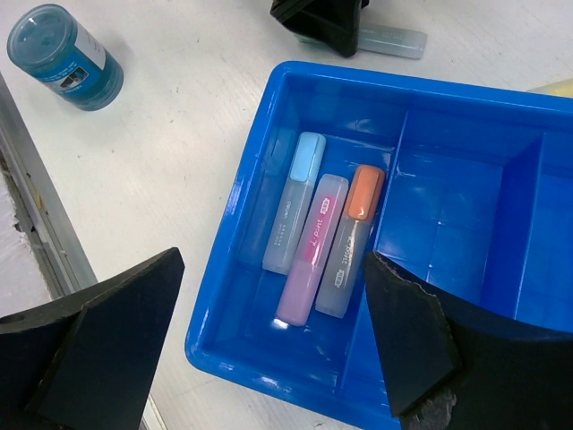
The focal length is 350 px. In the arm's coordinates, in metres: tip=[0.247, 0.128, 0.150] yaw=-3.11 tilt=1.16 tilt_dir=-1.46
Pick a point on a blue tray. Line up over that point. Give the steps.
Blue tray: at (235, 202)
Going straight down, the gripper lands at: (302, 283)
Gap right in the picture ≈ -0.035 m
Gap up in the picture ≈ 0.044 m
Picture right, in the arm's axes = (cos(yaw), sin(yaw)) = (cos(-3.11), sin(-3.11)) = (-1.000, -0.032)
Picture up, in the arm's axes = (-sin(yaw), cos(yaw)) = (0.032, -1.000)
Move = gap right * picture right + gap up * picture up = -0.035 * (-1.000, -0.032) + 0.044 * (0.032, -1.000) = (0.036, -0.043) m
Target = tip + move = (0.247, 0.128) + (0.036, -0.043) = (0.283, 0.085) m
Distance to move = sqrt(0.036^2 + (-0.043)^2) = 0.056 m
Lined up before the move (within 0.02 m)? 0.056 >= 0.02, so no
